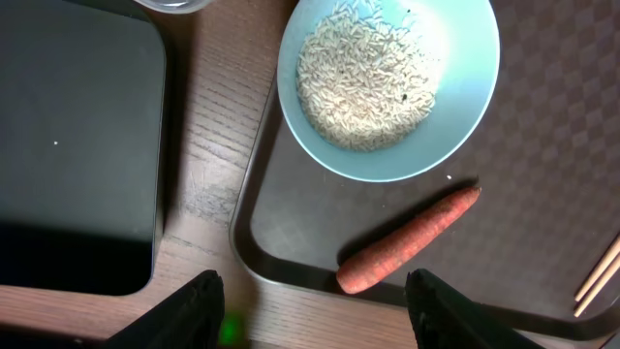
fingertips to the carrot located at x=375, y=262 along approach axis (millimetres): 117
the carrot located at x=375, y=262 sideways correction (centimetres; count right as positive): +5
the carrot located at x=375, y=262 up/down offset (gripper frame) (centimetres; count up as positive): -9
